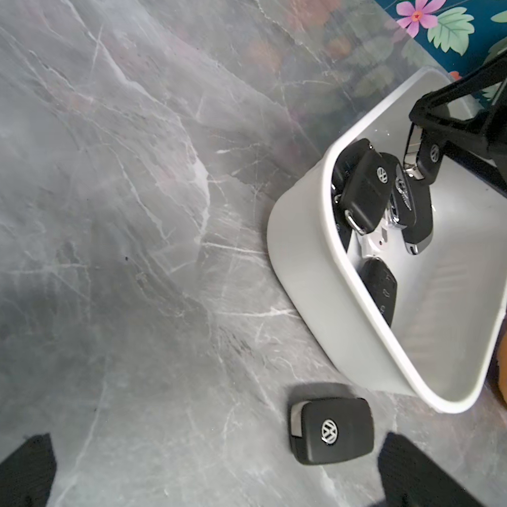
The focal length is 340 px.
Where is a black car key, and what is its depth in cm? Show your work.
Location: (379, 281)
Edge pixels: (367, 260), (394, 306)
Size in the image = √((394 - 367)² + (306 - 260)²) = 53 px
True size ≈ 3.8 cm
Distance = focal length × true size / size in the image = 340 × 3.8 / 53 = 24.4 cm
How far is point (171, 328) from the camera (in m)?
0.181
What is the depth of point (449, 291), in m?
0.287
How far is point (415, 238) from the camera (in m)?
0.308
